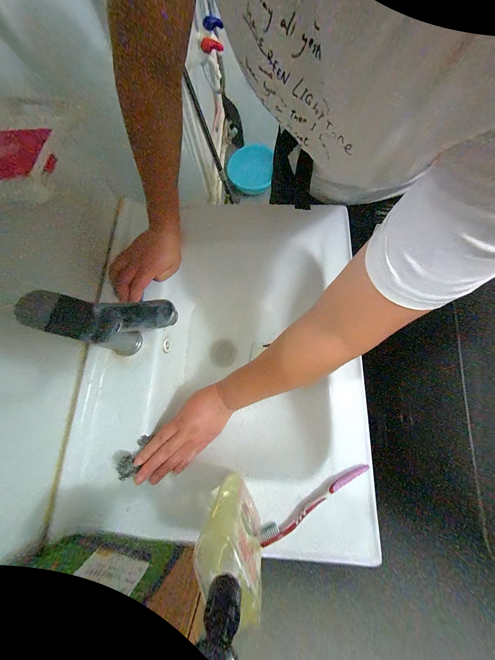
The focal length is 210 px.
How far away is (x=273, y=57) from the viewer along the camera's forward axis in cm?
18.1

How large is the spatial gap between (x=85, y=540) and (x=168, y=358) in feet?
0.90

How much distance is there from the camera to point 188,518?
30.0cm

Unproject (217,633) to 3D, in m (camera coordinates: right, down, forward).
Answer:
(-0.020, 0.208, 0.143)

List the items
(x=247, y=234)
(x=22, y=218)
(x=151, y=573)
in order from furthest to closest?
(x=247, y=234), (x=22, y=218), (x=151, y=573)

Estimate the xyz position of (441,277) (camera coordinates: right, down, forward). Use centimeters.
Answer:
(14.6, -3.9, 15.7)

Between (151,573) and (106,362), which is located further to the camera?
(106,362)

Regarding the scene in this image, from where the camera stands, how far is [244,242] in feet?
1.52

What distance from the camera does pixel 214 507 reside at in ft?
1.00

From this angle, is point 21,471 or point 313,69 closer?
point 313,69

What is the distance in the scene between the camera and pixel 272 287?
0.47 metres

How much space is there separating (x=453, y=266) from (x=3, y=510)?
527 mm

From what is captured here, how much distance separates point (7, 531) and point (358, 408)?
49.3 cm

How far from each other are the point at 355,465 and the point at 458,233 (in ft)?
1.05

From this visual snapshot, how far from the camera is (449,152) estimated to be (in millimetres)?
133

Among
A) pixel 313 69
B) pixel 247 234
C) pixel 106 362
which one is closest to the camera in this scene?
pixel 313 69

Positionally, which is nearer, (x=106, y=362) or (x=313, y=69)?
(x=313, y=69)

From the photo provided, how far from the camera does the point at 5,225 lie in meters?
0.26

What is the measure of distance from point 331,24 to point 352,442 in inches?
17.74

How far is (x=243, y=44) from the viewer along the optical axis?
0.20m

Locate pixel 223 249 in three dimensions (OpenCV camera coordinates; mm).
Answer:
(-54, -178, 464)

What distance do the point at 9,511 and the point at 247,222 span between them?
0.57m

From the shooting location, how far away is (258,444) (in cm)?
35.5
